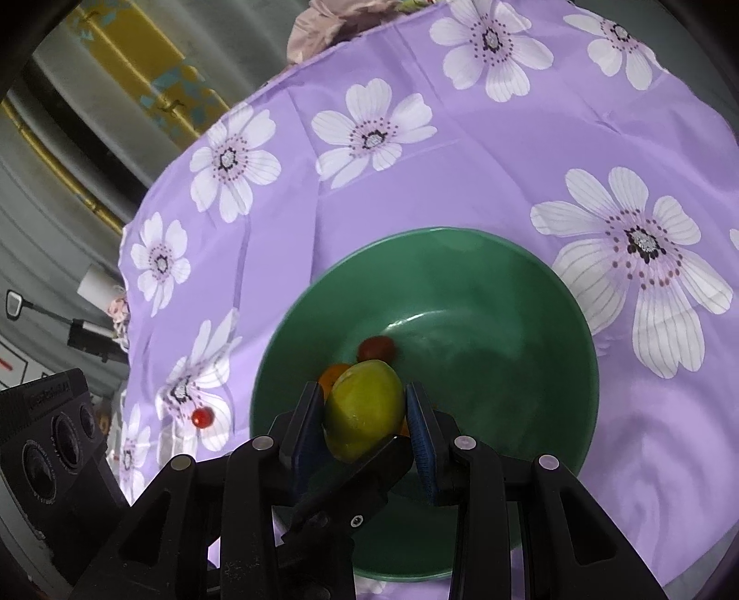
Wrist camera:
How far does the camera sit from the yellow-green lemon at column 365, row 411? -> That's 10 cm.
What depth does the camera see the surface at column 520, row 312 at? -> Looks like 17 cm.
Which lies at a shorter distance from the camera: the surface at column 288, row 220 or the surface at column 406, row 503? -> Pretty sure it's the surface at column 406, row 503.
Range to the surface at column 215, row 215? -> Estimated at 51 cm.
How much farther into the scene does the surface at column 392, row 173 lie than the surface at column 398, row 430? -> It's 25 cm deeper.
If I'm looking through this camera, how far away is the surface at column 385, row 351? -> That's 22 cm.
